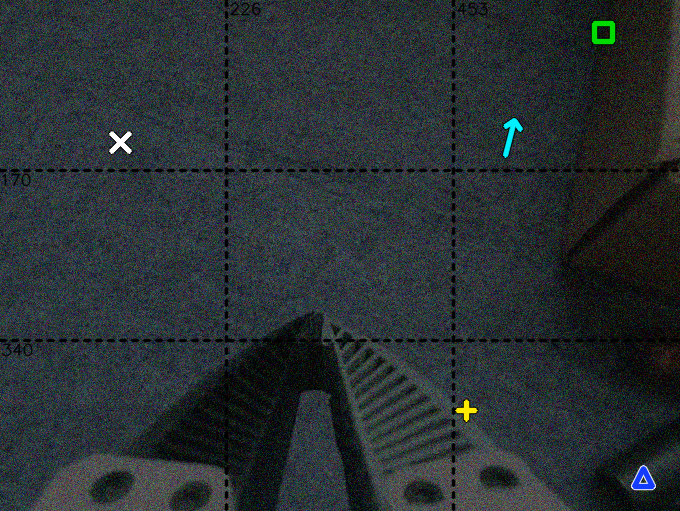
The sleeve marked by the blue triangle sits 5.5 inches from the camera.
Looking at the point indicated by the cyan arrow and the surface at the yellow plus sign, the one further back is the point indicated by the cyan arrow.
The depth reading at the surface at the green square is 9.1 inches.
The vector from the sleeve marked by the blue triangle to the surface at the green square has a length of 7.8 inches.
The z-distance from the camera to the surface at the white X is 8.3 inches.
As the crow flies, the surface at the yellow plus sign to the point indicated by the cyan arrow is 4.9 inches.
